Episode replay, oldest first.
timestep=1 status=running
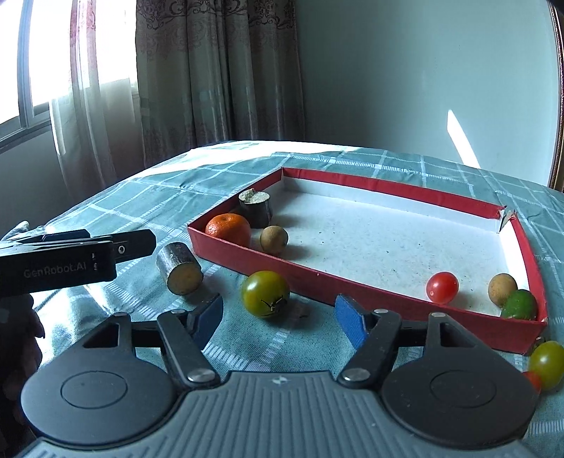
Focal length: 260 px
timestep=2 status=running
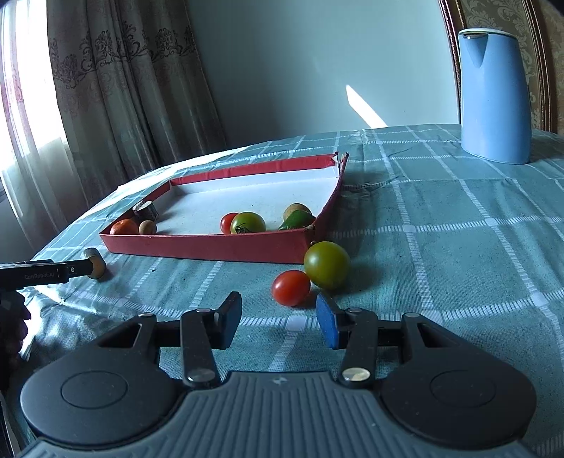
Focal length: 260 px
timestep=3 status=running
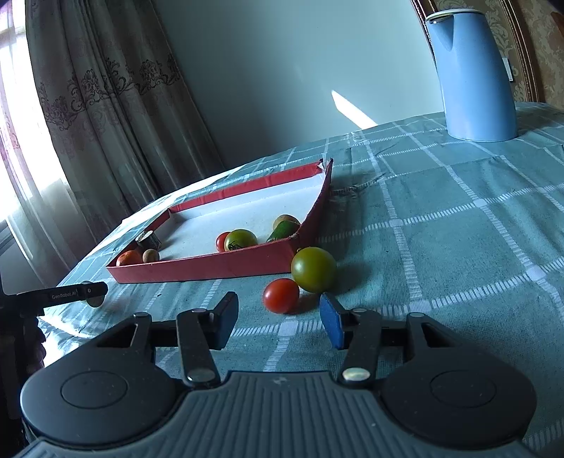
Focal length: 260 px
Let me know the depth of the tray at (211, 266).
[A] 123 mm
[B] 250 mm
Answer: B
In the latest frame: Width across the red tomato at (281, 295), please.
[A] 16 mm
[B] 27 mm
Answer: B
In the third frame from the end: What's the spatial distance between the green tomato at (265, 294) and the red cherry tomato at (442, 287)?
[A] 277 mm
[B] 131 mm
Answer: B
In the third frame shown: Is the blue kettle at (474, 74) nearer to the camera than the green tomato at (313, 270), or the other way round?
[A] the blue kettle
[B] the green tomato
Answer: B
